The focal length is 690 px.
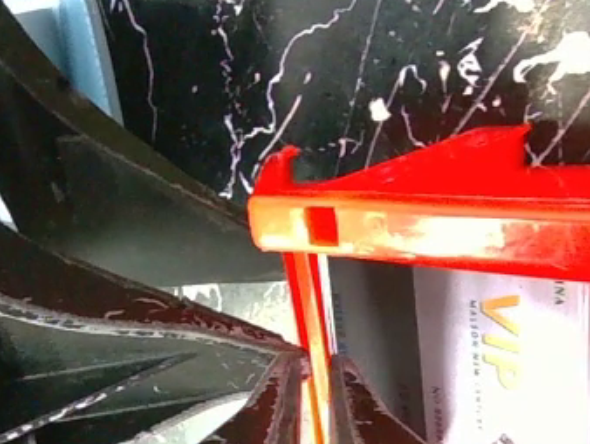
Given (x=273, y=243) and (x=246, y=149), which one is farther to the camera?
(x=246, y=149)

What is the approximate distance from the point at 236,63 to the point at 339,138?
0.149 ft

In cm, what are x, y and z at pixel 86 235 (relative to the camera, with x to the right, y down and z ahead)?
(-5.7, 0.4, 19.1)

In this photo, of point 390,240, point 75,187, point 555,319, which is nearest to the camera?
point 390,240

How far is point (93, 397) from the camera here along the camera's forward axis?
6.31 inches

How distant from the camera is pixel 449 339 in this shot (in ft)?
0.590

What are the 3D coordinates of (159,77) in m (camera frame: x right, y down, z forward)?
(-0.048, -0.051, 0.251)

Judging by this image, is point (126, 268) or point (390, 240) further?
point (126, 268)

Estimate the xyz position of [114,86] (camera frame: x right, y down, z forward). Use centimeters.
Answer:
(-6.2, -4.6, 24.2)

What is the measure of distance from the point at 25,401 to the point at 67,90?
0.076 m

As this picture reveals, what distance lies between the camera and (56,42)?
24.0cm

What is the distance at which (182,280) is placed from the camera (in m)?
0.207

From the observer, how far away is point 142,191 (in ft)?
0.596

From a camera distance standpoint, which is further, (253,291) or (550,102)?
(253,291)

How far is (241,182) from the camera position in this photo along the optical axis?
0.239 metres

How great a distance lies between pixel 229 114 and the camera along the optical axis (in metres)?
0.234

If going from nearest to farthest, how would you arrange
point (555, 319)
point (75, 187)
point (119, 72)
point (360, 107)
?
point (555, 319)
point (75, 187)
point (360, 107)
point (119, 72)

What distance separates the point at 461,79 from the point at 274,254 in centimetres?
7.2

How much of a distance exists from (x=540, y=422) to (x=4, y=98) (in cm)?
15.0

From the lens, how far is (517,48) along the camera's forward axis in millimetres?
166

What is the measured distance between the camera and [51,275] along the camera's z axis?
0.138 metres

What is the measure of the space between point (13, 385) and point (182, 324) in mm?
44

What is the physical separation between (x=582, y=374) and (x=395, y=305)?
52mm
